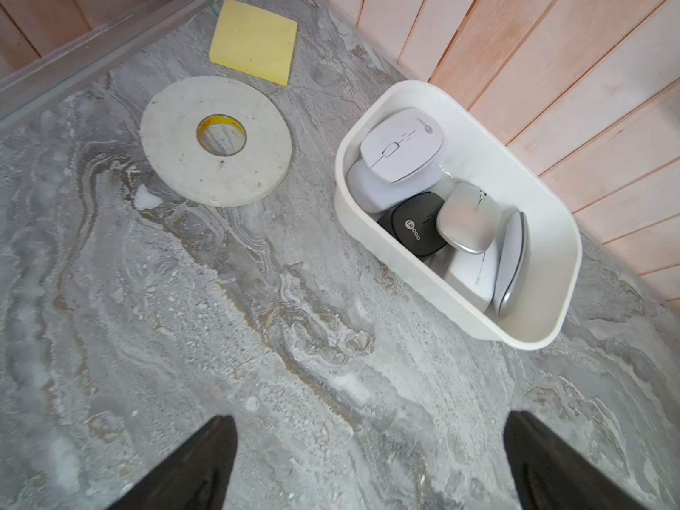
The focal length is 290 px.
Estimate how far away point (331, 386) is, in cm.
24.2
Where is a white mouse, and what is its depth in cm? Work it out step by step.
Pixel: (401, 145)
Endpoints: (385, 120), (419, 169)
Apparent size = √((419 − 385)² + (169 − 120)²) = 60 px
Actual size ≈ 5.5 cm
Distance = focal length × actual size / apparent size = 290 × 5.5 / 60 = 26.6 cm
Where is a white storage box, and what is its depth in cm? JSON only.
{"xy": [475, 158], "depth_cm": 31.2}
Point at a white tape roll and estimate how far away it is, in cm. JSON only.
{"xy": [195, 115], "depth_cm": 25.6}
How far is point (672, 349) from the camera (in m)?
0.389
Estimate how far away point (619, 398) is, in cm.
33.6
